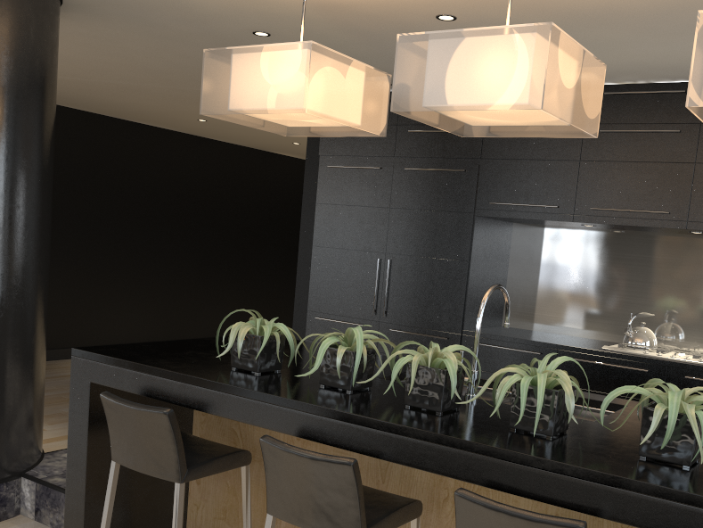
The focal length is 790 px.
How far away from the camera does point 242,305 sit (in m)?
11.1

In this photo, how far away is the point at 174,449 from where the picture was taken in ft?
9.07

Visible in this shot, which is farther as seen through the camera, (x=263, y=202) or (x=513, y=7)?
(x=263, y=202)

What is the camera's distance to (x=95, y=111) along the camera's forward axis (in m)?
8.86

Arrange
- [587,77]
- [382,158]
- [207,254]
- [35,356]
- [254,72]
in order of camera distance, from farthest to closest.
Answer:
[207,254] → [382,158] → [35,356] → [254,72] → [587,77]

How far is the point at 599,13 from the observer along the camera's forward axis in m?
3.73

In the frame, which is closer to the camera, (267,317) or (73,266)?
(73,266)

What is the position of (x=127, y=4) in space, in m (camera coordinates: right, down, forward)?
(-1.19, -1.37, 4.36)

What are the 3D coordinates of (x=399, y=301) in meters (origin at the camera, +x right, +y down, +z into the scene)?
(0.36, 0.28, 5.94)

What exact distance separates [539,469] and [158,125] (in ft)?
27.1

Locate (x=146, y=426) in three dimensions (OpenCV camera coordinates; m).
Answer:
(-0.73, 0.58, 2.79)

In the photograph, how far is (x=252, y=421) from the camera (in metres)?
2.64

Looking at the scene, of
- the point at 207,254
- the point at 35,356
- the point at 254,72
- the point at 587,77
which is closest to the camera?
the point at 587,77

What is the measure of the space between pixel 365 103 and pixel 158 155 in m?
6.94

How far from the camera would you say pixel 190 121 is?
8934mm

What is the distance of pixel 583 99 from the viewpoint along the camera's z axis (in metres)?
2.69

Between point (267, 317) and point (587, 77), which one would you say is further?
point (267, 317)

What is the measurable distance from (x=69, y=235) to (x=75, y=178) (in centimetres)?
62

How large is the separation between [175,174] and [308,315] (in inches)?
167

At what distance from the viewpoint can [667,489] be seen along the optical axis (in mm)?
1875

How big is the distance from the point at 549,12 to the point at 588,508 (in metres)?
2.56

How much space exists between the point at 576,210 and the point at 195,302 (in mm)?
6340

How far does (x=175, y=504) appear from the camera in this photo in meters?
2.79
